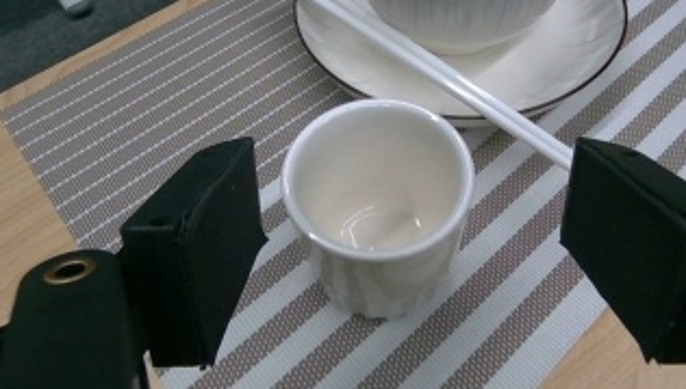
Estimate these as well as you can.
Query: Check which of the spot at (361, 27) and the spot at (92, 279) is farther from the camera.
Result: spot at (361, 27)
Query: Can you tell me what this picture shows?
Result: A robot gripper's black jaws are positioned on either side of an empty white cup on a striped placemat.
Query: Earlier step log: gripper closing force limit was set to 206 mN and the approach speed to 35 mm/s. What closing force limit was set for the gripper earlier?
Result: The closing force limit was set to 206 mN.
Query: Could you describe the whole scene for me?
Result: An empty white cup stands on a grey and white striped placemat, with dark gripper jaws to its left and right. Behind it, a bowl sits on a dark-rimmed white plate, with a long white utensil handle lying across the plate. The placemat rests on a light wooden table.
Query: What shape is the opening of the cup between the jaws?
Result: Round.
